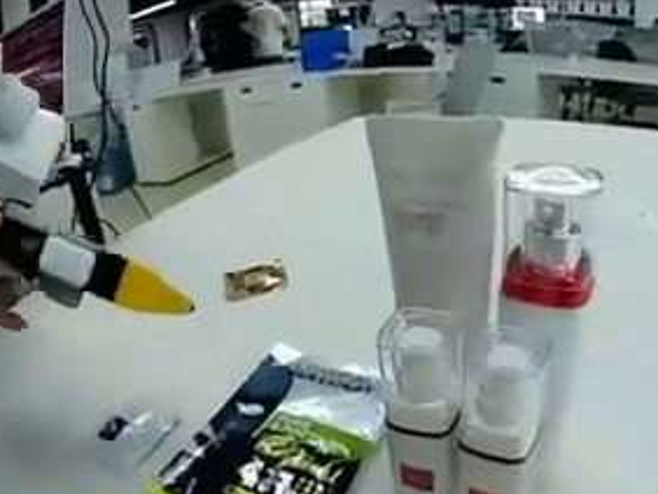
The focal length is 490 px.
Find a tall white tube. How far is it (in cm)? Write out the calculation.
Location: (432, 227)
Opposite edges: (383, 226), (493, 231)
Span in the image = √((493 − 383)² + (231 − 226)²) = 110 px
Actual span ≈ 4.9 cm
Depth = focal length × actual span / span in the image = 490 × 4.9 / 110 = 21.8 cm
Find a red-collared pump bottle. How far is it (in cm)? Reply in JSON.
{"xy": [547, 264], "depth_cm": 18.9}
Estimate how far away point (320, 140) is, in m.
1.035
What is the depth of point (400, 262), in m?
0.229
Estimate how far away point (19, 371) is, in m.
0.382
